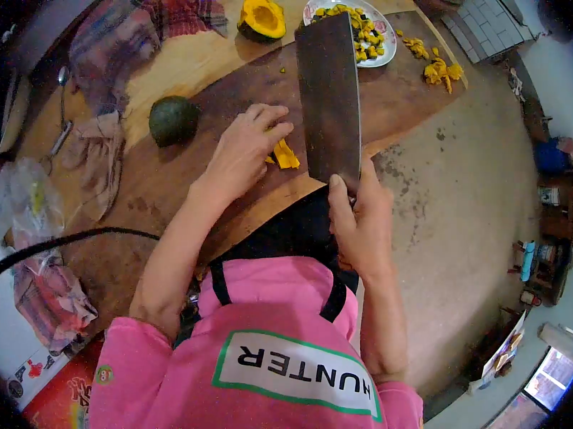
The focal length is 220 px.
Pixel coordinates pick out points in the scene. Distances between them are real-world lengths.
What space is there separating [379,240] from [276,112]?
0.208m

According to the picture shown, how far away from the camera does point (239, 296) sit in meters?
0.342

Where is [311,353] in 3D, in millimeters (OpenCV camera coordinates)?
(29, 160, 215)

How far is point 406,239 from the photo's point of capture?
1081mm

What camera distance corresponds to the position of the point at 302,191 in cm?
38.0

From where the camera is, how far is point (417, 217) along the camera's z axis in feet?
3.486

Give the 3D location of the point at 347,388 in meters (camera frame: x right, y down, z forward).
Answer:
(0.068, 0.194, 0.181)

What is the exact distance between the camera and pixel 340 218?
0.718 ft

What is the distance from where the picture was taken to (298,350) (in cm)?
21.3

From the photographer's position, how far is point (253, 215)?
0.377 metres

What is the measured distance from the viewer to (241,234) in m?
0.380

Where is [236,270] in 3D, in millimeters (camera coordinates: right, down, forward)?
(-87, 100, 371)

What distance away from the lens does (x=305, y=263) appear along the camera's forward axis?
38.9cm
